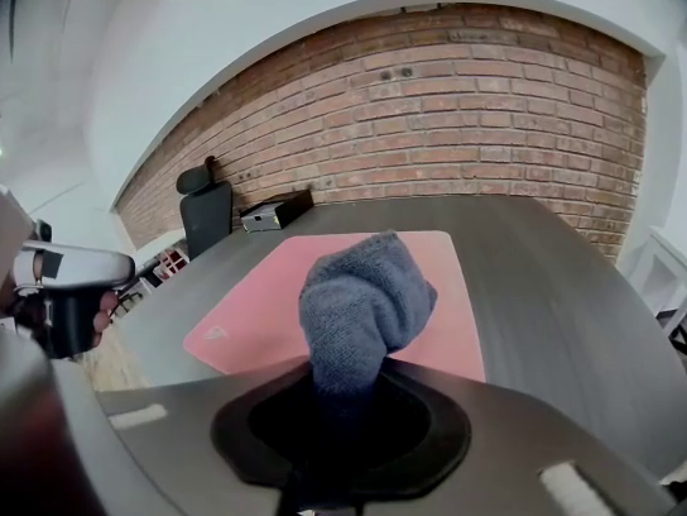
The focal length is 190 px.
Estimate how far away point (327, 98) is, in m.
0.588
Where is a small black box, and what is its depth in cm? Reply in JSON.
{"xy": [274, 213], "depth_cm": 63.4}
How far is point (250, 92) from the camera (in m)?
0.644
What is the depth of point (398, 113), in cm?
54.9
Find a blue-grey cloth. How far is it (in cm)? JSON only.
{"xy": [366, 300], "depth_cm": 8.8}
